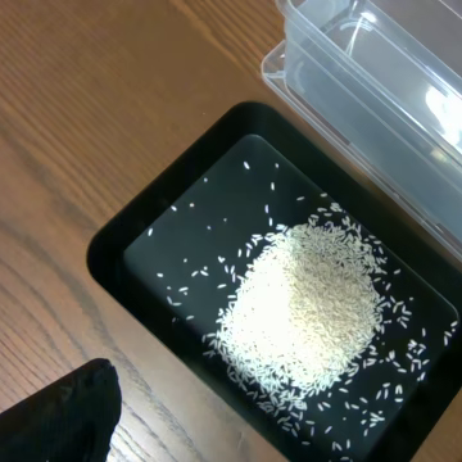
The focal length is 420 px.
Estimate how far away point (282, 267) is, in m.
0.34
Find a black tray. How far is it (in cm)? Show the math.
Position in the image: (200, 232)
Edges: (164, 172), (435, 422)
Apparent size = sqrt((435 - 164)^2 + (422 - 172)^2) = 369 px
Real size: about 28.6 cm
Depth = focal length * real size / apparent size = 420 * 28.6 / 369 = 32.6 cm
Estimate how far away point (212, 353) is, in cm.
32.2
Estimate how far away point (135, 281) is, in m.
0.33
